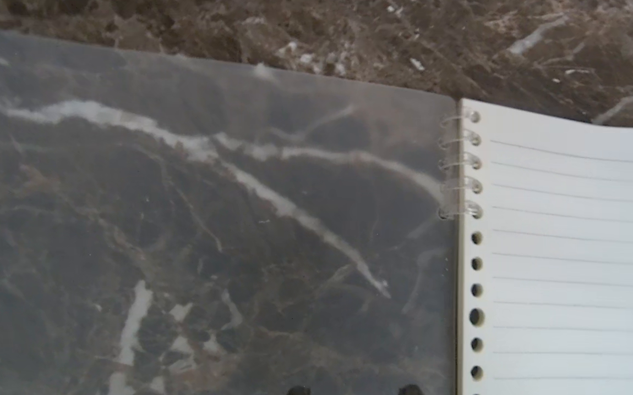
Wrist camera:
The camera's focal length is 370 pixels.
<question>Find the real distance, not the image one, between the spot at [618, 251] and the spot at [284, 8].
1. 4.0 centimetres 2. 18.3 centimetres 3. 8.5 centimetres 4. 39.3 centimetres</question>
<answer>2.</answer>
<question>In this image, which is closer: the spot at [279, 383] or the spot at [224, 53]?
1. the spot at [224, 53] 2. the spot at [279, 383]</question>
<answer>2.</answer>
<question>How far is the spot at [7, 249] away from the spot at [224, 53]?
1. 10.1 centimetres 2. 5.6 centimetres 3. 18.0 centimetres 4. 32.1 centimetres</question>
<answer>1.</answer>
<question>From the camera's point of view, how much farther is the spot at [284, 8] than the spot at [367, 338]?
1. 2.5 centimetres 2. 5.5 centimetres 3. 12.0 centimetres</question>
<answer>1.</answer>
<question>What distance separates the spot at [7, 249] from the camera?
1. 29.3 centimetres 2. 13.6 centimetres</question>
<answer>2.</answer>
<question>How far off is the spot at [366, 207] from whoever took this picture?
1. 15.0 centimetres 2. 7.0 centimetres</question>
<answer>1.</answer>
